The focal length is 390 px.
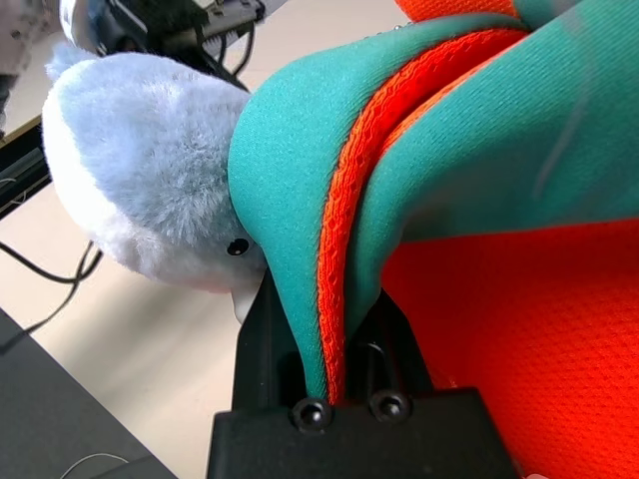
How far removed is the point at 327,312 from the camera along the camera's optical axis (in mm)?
79

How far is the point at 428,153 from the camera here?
0.070m

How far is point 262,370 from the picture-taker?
3.13 inches

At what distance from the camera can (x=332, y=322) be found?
8.0cm

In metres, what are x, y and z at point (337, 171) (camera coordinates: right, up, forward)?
(0.004, 0.012, 0.072)

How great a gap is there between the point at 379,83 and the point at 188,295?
1.259ft

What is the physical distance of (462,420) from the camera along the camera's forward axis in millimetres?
65

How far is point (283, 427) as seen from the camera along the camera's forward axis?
0.215 ft

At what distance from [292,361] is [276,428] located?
0.062 ft

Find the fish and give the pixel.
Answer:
(150, 190)

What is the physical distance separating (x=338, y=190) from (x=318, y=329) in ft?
0.094

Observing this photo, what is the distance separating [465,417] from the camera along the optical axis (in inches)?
2.60

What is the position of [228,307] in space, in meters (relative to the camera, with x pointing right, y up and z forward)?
(-0.086, -0.069, 0.392)

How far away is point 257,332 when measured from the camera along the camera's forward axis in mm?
90
